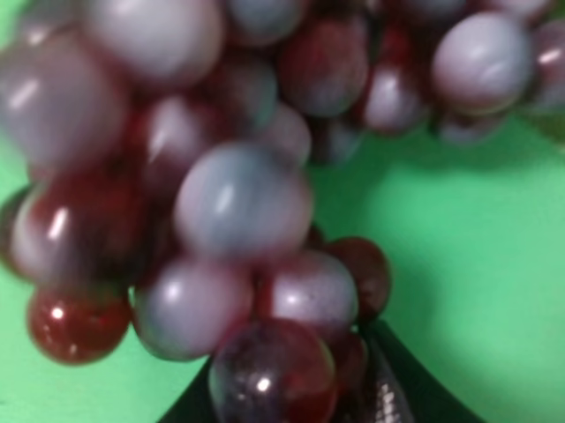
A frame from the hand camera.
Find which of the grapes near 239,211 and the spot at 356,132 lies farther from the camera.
The spot at 356,132, it's more distant.
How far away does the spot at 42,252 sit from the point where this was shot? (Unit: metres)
Roughly 0.089 metres from the viewpoint.
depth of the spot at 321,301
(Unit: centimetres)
Close to 10.0 centimetres.
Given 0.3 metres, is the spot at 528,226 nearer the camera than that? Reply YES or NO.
YES.
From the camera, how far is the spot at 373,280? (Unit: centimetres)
That's 11.7 centimetres.
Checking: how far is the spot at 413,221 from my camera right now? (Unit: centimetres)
Around 15.5 centimetres.
